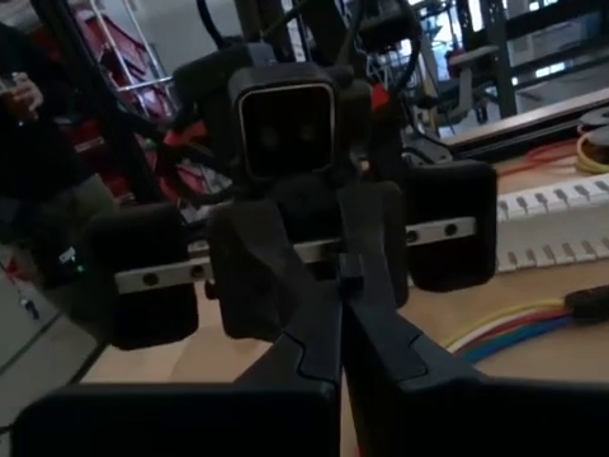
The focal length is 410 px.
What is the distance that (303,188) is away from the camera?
202mm

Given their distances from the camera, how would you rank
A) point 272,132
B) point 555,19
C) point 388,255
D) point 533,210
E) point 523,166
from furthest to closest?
point 555,19 → point 523,166 → point 533,210 → point 272,132 → point 388,255

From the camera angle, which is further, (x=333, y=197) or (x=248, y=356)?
(x=248, y=356)

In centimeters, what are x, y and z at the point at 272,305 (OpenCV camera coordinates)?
(-1.3, 3.1, 16.4)

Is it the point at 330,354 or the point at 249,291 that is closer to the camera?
the point at 330,354

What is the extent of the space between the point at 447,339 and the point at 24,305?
10.041ft

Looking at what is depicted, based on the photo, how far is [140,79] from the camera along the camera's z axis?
7.880 ft

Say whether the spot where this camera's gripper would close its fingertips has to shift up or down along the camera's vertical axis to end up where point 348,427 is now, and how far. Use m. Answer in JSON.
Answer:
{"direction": "down", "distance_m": 0.110}

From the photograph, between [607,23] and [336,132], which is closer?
[336,132]

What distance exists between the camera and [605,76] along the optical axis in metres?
2.894

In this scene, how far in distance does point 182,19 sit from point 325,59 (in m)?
3.854

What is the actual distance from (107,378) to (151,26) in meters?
4.054

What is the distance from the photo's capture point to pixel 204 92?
24.7 centimetres

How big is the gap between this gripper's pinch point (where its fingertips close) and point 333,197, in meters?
0.097

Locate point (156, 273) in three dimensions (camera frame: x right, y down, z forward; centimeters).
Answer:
(-6.3, 1.9, 17.3)

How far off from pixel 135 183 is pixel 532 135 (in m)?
0.565

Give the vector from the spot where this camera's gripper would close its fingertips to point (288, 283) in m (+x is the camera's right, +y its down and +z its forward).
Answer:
(-0.014, 0.001, 0.037)

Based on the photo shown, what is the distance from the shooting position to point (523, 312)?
0.284 meters

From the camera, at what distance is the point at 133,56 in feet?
8.126

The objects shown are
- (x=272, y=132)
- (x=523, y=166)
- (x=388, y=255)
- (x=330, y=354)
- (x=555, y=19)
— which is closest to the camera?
(x=330, y=354)

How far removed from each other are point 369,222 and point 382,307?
0.271 ft

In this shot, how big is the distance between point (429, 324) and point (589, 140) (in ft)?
0.975

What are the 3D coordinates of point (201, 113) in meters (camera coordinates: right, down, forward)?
(-0.064, -0.071, 0.251)

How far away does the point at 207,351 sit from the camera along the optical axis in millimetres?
387

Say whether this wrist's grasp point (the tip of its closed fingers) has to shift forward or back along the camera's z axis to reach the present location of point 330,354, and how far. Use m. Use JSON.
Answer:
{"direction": "back", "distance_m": 0.043}

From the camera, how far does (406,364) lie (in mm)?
63

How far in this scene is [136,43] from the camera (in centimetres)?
258.9
